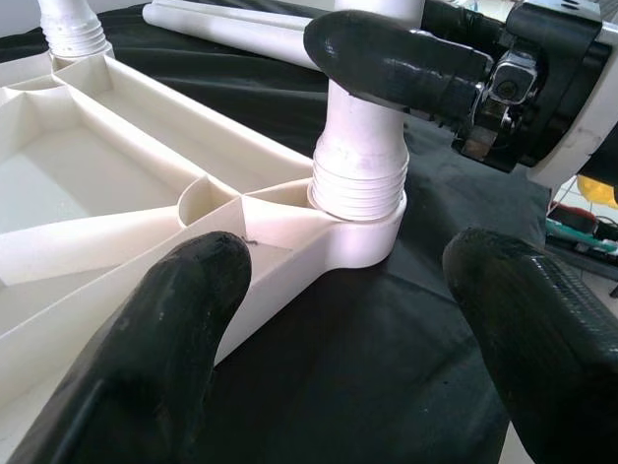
- Now find how far the surface at (266, 408) is from the surface at (401, 153). No need to be exact. Spell it out.
- Five inches
- Now find how far the surface at (107, 93) is from the surface at (157, 332). No need to be exact. Spell it out.
- Fourteen inches
- Now find how far the surface at (251, 365) is from the surface at (226, 126). No need to be exact. Spell it out.
- Seven inches
- I need to know: is the surface at (588, 299) nearer the camera than the surface at (226, 126) is? (yes/no)
- Yes
- Give me the depth of the surface at (107, 93). No need to be exact. Spell it out.
- Fourteen inches
- Is the surface at (266, 408) farther from the camera than the surface at (157, 332)? (yes/no)
- Yes
